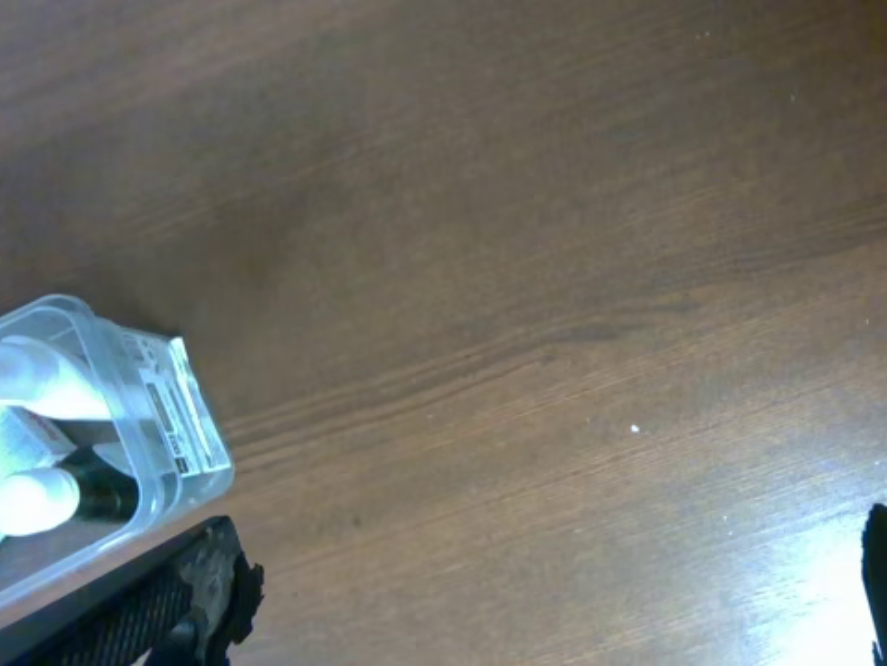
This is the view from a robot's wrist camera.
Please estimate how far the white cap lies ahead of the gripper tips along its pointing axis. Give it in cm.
15.1
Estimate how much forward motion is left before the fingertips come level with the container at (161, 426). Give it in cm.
20.9
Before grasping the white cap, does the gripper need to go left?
yes
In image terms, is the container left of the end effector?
yes
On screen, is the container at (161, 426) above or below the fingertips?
above
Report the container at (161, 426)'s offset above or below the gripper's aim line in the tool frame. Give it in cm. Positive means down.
11.7
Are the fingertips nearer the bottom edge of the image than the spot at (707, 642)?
no
